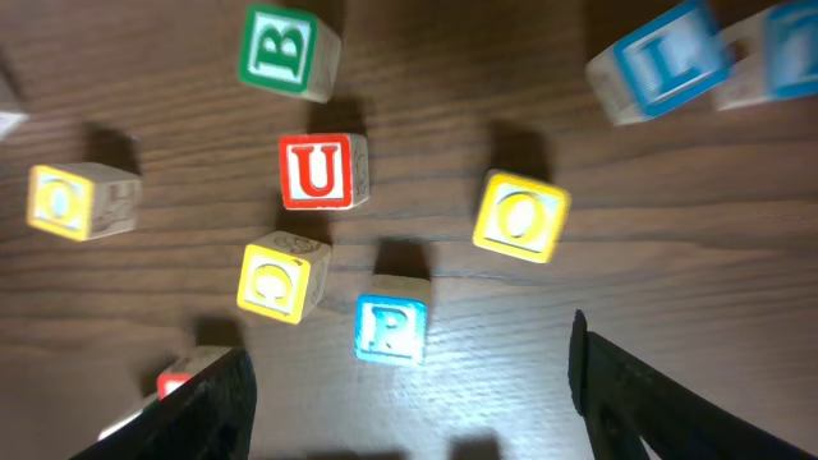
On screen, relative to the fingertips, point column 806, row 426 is lower.
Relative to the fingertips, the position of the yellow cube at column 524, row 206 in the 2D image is higher.
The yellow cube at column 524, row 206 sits 3.5in from the gripper's fingertips.
